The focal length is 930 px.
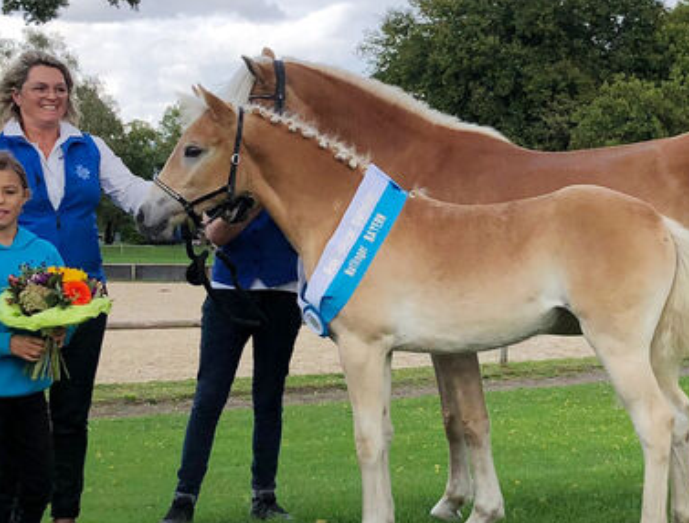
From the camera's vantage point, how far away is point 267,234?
5576 mm

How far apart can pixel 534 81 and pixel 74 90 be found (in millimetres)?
33795

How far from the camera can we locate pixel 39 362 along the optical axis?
4.15m

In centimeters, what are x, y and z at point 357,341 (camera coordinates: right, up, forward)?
(6, -37, 431)

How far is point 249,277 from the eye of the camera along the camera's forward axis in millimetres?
5608

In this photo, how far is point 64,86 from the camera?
5196 mm

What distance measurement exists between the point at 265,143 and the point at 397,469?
5184 mm

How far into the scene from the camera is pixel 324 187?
4569 mm

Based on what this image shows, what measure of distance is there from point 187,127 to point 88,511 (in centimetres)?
391

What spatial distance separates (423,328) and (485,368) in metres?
13.4

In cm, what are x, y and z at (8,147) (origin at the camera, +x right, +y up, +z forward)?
(-175, 60, 499)

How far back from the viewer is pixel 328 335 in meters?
4.53

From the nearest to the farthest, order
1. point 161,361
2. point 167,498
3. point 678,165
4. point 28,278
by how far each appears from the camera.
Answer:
point 28,278
point 678,165
point 167,498
point 161,361

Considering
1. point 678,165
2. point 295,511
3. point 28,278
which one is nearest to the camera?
point 28,278

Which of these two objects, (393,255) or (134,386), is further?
(134,386)

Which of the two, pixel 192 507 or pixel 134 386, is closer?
pixel 192 507

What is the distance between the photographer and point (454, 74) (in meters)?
39.3

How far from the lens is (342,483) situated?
8.09 meters

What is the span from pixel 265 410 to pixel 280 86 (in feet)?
6.60

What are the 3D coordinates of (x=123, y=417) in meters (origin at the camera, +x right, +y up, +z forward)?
(-2.96, -2.10, 12.65)

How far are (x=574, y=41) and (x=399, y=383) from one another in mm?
27344

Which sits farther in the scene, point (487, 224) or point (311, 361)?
point (311, 361)

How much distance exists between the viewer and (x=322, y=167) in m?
4.58
